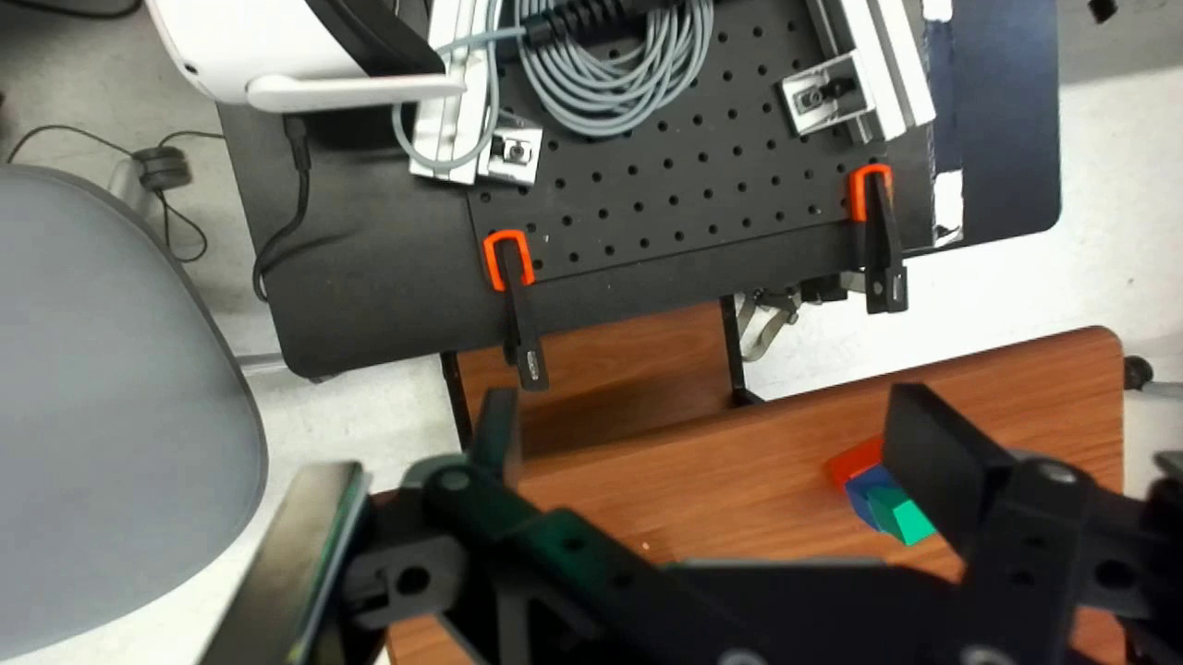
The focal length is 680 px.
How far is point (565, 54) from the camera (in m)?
0.433
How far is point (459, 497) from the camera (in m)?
0.109
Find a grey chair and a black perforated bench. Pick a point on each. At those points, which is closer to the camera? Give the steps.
Grey chair: at (119, 397), depth ≈ 66.2 cm
Black perforated bench: at (647, 204), depth ≈ 47.8 cm
Depths: 47.8 < 66.2
Closer to the camera: black perforated bench
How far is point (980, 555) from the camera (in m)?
0.088
